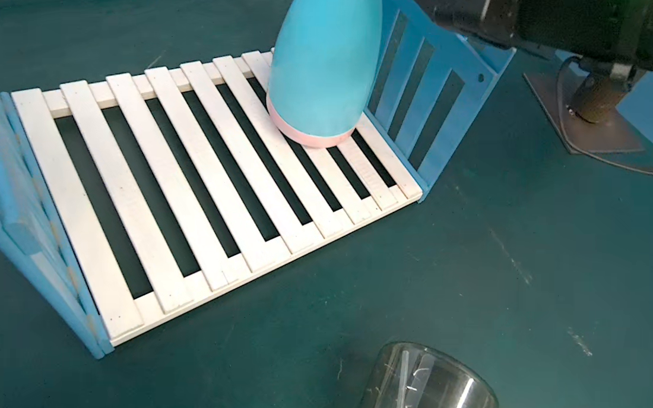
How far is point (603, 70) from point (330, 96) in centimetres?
20.4

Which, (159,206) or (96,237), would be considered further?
(159,206)

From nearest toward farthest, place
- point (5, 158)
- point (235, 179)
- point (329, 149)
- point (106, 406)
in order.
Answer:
1. point (5, 158)
2. point (106, 406)
3. point (235, 179)
4. point (329, 149)

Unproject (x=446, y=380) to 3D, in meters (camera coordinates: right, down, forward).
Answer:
(0.070, 0.096, 0.221)

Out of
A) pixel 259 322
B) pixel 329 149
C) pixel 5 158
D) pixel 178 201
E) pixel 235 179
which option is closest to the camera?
pixel 5 158

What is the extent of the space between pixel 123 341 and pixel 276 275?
0.342 feet

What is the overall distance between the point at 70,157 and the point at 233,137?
119 mm

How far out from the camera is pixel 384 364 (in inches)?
9.67

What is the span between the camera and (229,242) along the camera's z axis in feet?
1.040

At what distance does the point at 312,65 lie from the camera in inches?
12.11

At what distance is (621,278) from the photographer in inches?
14.90

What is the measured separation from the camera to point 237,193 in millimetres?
328

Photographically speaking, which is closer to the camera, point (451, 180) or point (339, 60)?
point (339, 60)

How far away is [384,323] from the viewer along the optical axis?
1.012 ft

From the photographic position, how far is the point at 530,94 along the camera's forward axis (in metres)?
0.509

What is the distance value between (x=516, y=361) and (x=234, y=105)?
32.7 centimetres

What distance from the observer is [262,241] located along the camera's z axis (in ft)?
1.020

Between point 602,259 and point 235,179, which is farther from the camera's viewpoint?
point 602,259

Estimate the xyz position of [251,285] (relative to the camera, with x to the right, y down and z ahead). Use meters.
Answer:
(-0.054, 0.058, 0.305)

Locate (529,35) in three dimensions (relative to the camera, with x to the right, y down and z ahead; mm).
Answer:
(87, -67, 164)

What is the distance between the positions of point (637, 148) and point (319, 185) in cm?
46.0

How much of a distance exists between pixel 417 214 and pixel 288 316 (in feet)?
0.491

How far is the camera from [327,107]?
0.329m
